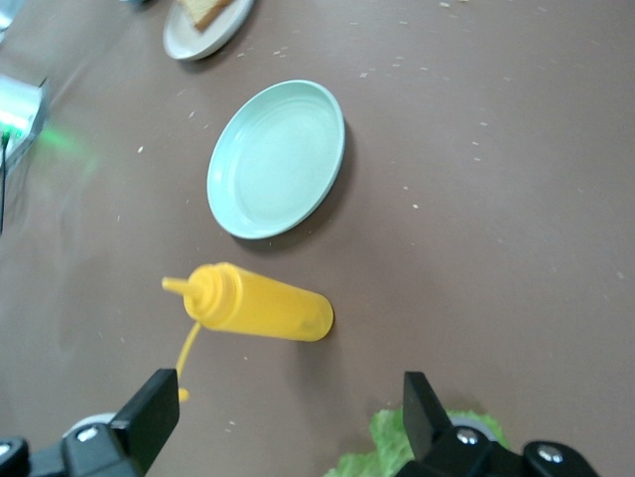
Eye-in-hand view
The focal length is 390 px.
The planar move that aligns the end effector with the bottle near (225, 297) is 0.05 metres to the left and 0.01 metres up.
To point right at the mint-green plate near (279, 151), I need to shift 0.04 metres to the left and 0.13 metres up.
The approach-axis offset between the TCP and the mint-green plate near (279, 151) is 0.32 metres.
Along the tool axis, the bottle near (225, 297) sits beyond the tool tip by 0.09 metres.
